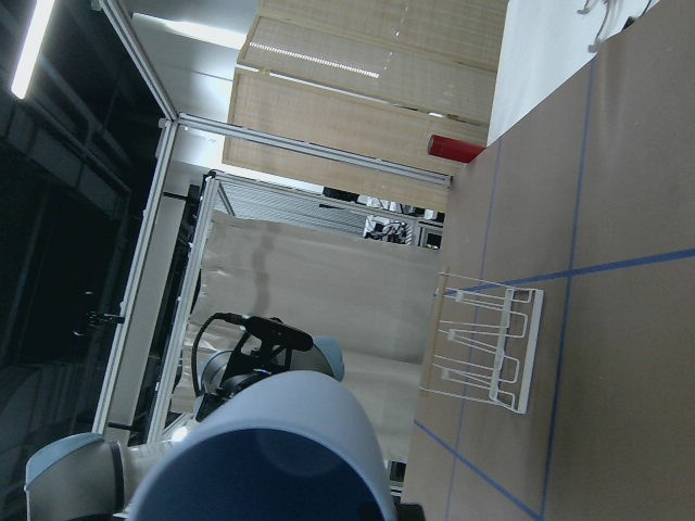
[INFO] the spot at x=235, y=275 or the spot at x=622, y=101 farther away: spot at x=235, y=275
[INFO] lens-to-spot at x=282, y=338 distance (mm): 607
[INFO] depth order the spot at x=367, y=117 vs the spot at x=552, y=243 - farther: spot at x=367, y=117
[INFO] farther one between the spot at x=496, y=497 and the spot at x=227, y=141: spot at x=227, y=141
